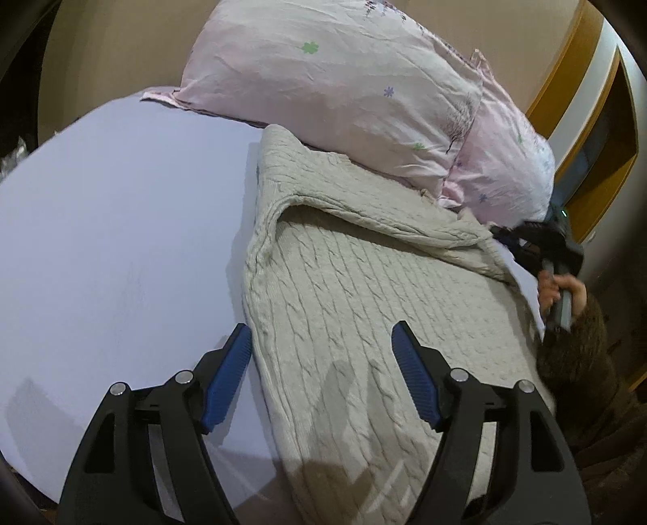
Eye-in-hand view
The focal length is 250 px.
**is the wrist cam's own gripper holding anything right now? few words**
No, its jaws are empty.

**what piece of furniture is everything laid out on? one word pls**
Bed

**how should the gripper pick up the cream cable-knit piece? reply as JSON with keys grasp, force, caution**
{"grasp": "pinch a folded edge between the blue pads", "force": "gentle but firm", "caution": "lift slowly so the knit doesn't snag or stretch"}

**Tell me the distance from the viewpoint to the lavender sheet at column 113, row 242.**
100 mm.

